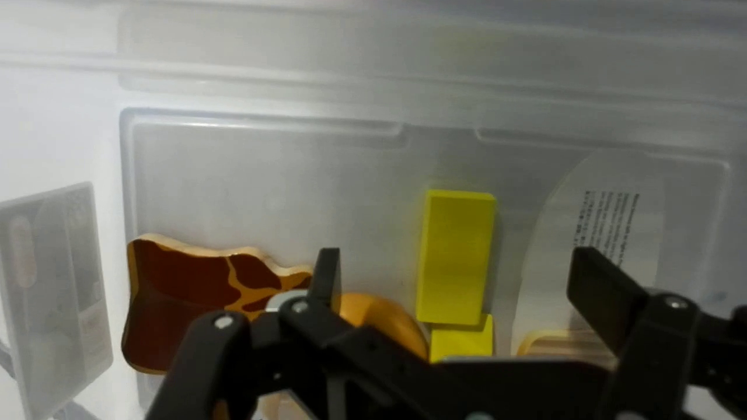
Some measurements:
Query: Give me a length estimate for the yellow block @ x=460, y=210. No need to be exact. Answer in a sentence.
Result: Lengthwise, the yellow block @ x=460, y=210 comes in at around 6 cm.
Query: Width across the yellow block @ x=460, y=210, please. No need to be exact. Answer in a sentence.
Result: Side to side, the width of the yellow block @ x=460, y=210 is about 3 cm.
